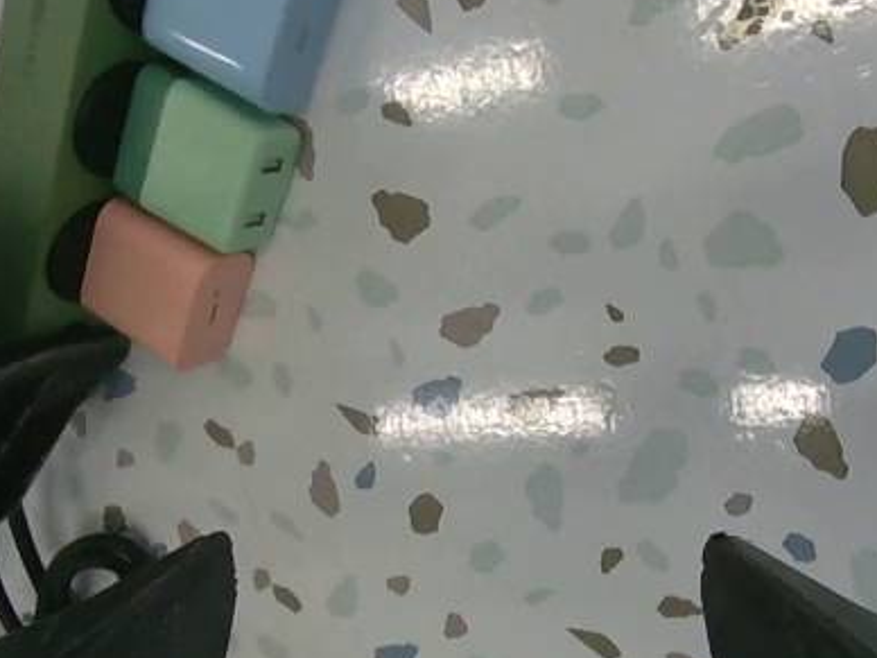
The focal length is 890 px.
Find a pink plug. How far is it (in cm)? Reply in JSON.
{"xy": [168, 288], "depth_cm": 27.4}
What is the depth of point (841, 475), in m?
0.239
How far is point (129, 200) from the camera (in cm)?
27.6
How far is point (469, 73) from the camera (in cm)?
24.4
